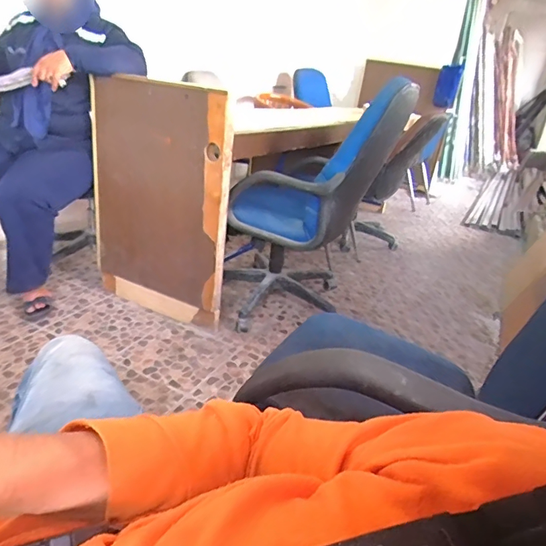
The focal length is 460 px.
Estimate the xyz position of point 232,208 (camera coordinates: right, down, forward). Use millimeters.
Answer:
(-149, -235, 1680)

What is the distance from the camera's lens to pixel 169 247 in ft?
5.604

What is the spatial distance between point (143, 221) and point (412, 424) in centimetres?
157.0

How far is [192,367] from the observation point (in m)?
1.560

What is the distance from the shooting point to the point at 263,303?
2.016 meters

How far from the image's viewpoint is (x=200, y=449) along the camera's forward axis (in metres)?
0.331

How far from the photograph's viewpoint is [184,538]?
0.218 meters

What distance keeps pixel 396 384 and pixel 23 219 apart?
150.3cm

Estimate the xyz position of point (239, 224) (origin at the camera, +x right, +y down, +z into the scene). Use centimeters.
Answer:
(-12.4, -17.8, 167.4)

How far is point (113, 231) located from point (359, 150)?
981 mm

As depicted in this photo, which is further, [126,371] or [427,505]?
[126,371]

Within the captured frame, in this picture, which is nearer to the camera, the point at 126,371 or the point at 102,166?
the point at 126,371

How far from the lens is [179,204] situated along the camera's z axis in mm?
1609

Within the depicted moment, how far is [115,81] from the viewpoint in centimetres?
159.3

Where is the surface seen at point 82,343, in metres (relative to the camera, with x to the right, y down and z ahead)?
(-0.314, 0.115, 0.752)

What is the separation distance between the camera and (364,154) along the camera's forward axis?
1.527 meters

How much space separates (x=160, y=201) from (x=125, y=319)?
1.584 ft

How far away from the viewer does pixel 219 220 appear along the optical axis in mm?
1589

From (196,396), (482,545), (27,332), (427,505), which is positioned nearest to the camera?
(482,545)

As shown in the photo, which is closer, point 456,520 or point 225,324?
point 456,520

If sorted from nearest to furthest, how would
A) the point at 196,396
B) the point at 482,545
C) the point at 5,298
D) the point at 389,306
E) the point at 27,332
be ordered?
the point at 482,545 → the point at 196,396 → the point at 27,332 → the point at 5,298 → the point at 389,306

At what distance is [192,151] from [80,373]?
1.031 metres

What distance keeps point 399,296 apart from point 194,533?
2.090 meters
